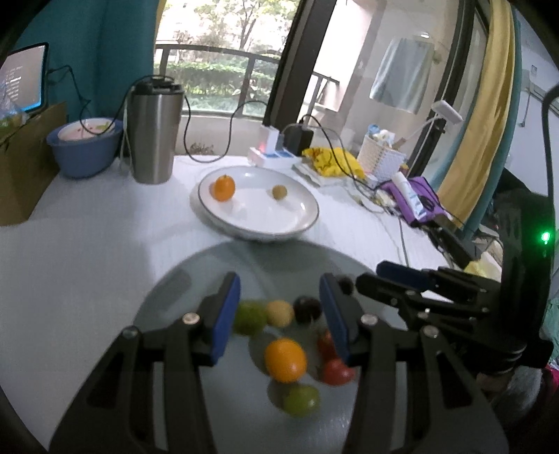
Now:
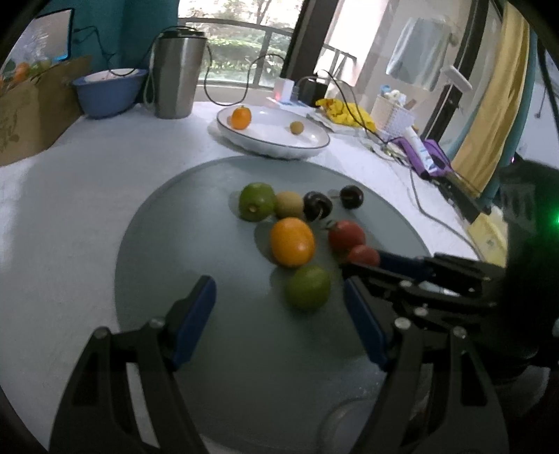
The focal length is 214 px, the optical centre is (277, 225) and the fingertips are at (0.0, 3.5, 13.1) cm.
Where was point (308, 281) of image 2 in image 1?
[301, 398]
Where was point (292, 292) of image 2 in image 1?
[287, 406]
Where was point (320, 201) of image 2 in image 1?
[310, 306]
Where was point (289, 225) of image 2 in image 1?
[282, 348]
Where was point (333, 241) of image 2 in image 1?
[322, 347]
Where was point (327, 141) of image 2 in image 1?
[316, 214]
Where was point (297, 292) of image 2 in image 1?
[292, 407]
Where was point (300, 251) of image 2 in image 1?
[293, 370]
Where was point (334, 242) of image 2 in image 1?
[323, 348]
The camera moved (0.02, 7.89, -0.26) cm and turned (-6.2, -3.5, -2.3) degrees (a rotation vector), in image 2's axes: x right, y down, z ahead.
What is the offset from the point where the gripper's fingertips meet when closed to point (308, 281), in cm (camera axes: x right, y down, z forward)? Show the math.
In image 1: (301, 398)
Lens distortion: too large to triangulate
Estimated depth ≈ 12.5 cm
Right of the camera ≈ 1.9 cm
Down from the camera ≈ 3.4 cm
From the fingertips = (right, down, depth) - fingertips = (1.9, 3.4, 12.5) - (0.0, 3.5, 13.1) = (1.9, -0.1, -0.6) cm
Between the fingers? yes
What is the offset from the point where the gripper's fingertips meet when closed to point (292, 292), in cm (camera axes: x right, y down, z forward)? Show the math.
In image 1: (287, 406)
Lens distortion: too large to triangulate
Estimated depth ≈ 12.6 cm
Right of the camera ≈ 0.9 cm
Down from the camera ≈ 4.1 cm
From the fingertips = (right, down, depth) - fingertips = (0.9, 4.1, 12.6) - (0.0, 3.5, 13.1) = (0.9, 0.6, -0.5) cm
Between the fingers? yes
